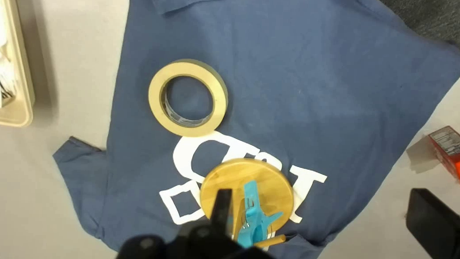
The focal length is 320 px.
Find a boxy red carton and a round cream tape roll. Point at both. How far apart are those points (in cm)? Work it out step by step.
Boxy red carton: pixel (459, 157), depth ≈ 41.0 cm
Round cream tape roll: pixel (189, 68), depth ≈ 43.6 cm
Difference in the image plane ≈ 36.7 cm
Depth difference = 43.6 − 41.0 = 2.6 cm
Distance = √(difference in the image plane² + depth difference²) = √(36.7² + 2.6²) = 36.8 cm
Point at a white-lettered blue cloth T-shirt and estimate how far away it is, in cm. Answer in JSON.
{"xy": [281, 95], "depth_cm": 47.8}
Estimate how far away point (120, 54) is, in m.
0.480
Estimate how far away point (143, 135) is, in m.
0.528
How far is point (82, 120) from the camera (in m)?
0.541
